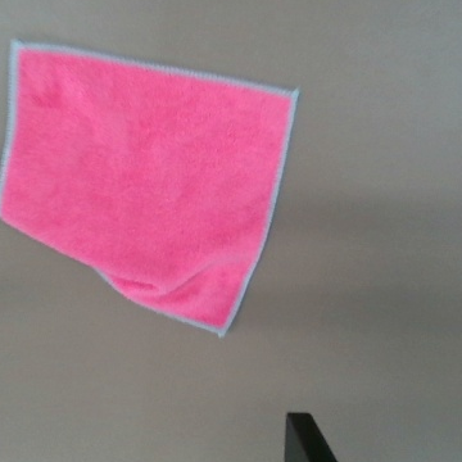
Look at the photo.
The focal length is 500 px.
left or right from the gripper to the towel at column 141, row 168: Left.
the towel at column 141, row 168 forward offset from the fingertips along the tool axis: 28 centimetres.
